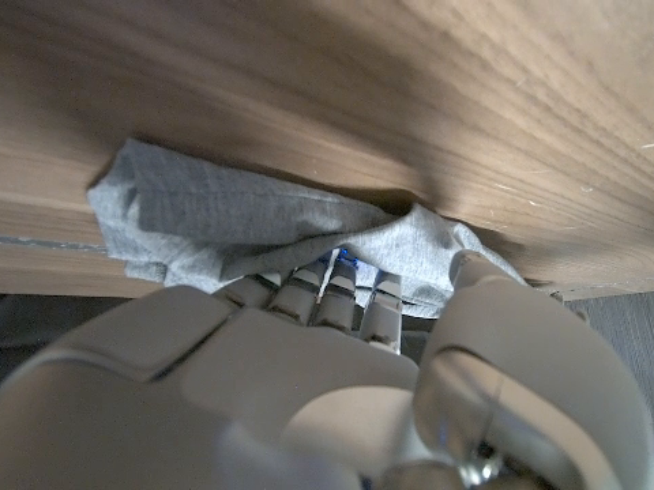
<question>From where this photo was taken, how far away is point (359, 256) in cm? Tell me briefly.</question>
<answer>The photo places point (359, 256) at a depth of 12.9 cm.</answer>
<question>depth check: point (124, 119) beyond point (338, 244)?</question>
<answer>no</answer>
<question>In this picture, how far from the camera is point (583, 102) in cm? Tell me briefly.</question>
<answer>The depth at point (583, 102) is 9.0 cm.</answer>
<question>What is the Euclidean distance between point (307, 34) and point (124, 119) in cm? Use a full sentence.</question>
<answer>The direct distance between point (307, 34) and point (124, 119) works out to 6.4 cm.</answer>
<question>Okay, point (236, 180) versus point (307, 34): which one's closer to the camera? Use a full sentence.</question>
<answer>In this photo, of point (236, 180) and point (307, 34), the one closer to the camera is point (307, 34).</answer>
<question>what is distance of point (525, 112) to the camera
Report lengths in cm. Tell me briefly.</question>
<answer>The camera is separated from point (525, 112) by 9.4 cm.</answer>
